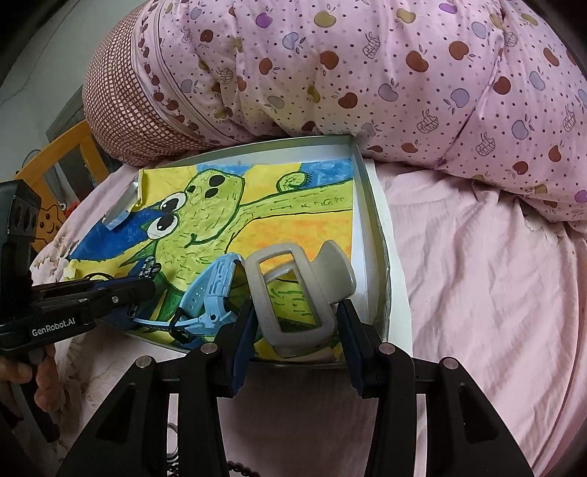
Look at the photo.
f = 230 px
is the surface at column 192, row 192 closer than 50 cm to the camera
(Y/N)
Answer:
Y
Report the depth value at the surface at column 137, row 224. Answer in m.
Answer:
Estimated at 0.271 m.
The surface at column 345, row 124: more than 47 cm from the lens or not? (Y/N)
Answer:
N
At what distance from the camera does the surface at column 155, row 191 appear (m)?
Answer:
It's 0.301 m away.
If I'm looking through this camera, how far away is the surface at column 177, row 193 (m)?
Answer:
Around 0.290 m.
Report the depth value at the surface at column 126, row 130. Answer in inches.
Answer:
The camera is 10.7 in from the surface at column 126, row 130.
